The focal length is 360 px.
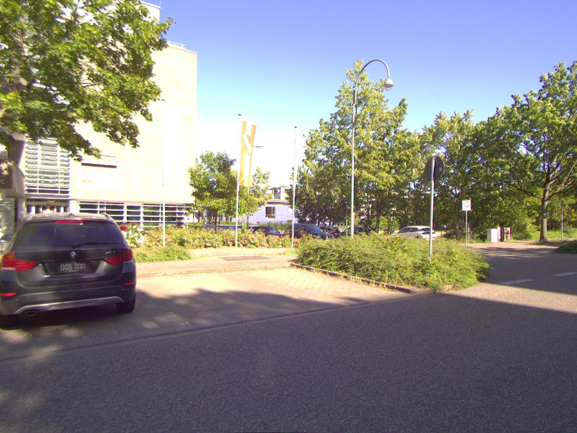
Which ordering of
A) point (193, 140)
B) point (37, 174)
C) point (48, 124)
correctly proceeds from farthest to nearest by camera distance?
point (193, 140)
point (37, 174)
point (48, 124)

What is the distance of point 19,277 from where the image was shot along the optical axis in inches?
166

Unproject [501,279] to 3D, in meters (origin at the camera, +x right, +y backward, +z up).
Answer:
(5.54, -9.50, -1.58)

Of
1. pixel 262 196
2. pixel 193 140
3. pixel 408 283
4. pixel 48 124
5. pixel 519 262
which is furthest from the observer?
pixel 262 196

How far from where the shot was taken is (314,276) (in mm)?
9061

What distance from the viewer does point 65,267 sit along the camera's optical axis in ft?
14.7

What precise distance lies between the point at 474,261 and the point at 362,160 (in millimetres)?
11393

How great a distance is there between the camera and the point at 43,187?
19.1 m

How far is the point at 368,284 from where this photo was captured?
8.39 metres

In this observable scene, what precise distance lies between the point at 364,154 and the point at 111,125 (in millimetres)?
13566

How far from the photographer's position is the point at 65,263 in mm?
4619

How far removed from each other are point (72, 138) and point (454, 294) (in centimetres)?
1222

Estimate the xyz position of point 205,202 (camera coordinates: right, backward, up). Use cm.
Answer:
(-393, -1649, 62)

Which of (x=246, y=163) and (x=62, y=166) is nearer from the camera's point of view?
(x=246, y=163)

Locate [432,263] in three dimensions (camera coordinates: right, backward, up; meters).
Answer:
(3.49, -8.76, -1.09)

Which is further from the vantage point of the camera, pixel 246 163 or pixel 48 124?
pixel 246 163

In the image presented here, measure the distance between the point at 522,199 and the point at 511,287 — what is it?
29.1 m

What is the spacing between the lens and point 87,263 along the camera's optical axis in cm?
487

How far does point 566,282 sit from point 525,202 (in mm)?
29486

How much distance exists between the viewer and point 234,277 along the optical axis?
8.53 m

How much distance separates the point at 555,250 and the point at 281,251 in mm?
15874

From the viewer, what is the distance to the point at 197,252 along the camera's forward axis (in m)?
12.4

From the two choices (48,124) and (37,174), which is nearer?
(48,124)
